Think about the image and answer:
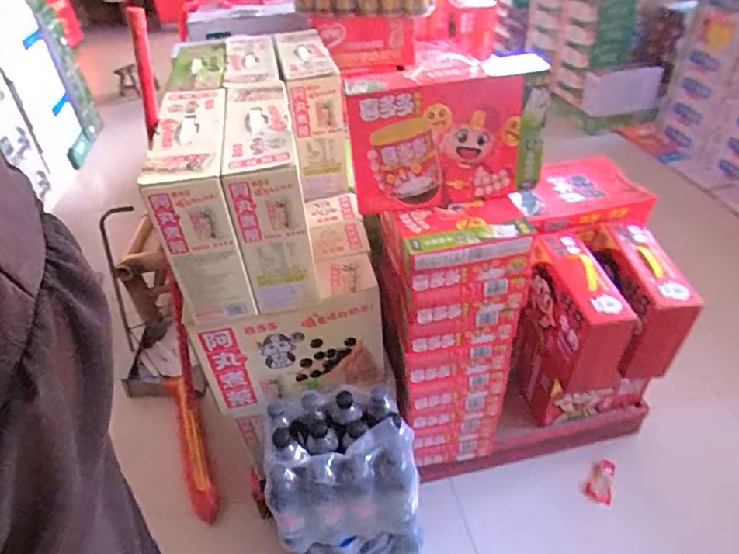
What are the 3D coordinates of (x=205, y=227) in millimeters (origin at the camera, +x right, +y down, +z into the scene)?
(-248, -74, 753)

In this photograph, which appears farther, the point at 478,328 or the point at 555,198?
the point at 555,198

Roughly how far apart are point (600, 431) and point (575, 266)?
0.530 metres

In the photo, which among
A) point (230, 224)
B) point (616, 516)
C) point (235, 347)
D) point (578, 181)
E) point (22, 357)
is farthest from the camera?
point (578, 181)

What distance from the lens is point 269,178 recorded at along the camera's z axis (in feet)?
2.408

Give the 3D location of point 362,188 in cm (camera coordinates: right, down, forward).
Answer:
(-1.3, -15.8, 89.3)

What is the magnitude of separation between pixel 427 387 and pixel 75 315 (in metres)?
0.919

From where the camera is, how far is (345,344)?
100.1cm

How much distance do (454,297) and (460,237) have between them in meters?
0.113

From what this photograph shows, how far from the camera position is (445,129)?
845 millimetres

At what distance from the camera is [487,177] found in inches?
35.59

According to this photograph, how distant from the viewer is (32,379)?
145 mm

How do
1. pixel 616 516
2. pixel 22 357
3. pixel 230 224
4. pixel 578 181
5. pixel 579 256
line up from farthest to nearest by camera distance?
pixel 578 181 > pixel 616 516 > pixel 579 256 > pixel 230 224 > pixel 22 357

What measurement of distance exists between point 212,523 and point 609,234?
1190 mm

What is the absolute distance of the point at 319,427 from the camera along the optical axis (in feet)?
2.931

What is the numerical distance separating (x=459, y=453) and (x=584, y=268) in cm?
53.3

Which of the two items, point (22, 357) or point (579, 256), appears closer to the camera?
point (22, 357)

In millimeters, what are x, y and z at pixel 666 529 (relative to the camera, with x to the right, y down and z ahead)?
(744, 633, 1251)

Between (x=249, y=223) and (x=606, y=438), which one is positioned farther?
(x=606, y=438)

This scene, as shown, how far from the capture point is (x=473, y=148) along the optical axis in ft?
2.831

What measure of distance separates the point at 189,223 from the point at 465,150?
0.473 meters

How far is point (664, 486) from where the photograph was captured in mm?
1344

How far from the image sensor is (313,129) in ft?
3.678
